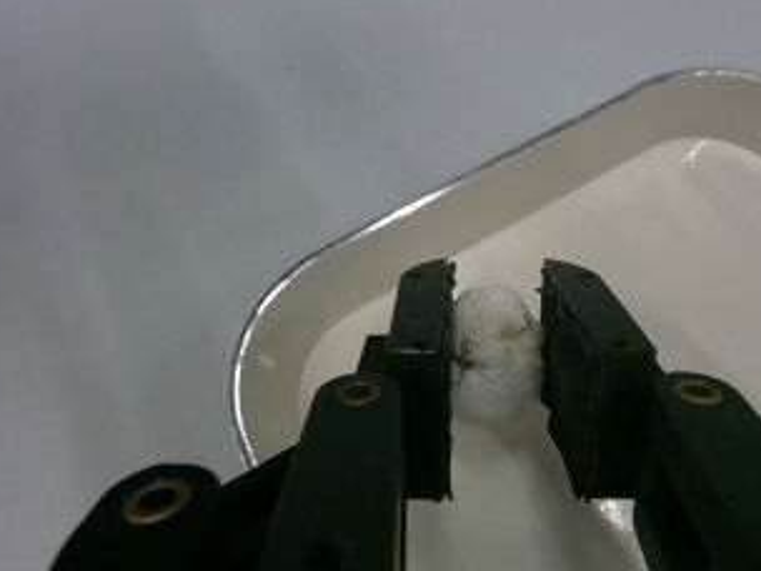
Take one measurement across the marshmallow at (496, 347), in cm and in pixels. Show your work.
Actual size ≈ 2.2 cm
Opposite edges: (496, 286), (496, 421)
Size in the image = 421 - 286 = 135 px
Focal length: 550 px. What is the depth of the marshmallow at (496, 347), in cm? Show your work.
Depth = focal length * actual size / size in the image = 550 * 2.2 / 135 = 9.0 cm
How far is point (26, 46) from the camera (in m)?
0.188
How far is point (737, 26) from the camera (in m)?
0.170
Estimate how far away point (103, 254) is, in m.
0.143
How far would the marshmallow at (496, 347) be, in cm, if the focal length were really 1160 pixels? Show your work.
Depth = focal length * actual size / size in the image = 1160 * 2.2 / 135 = 18.9 cm
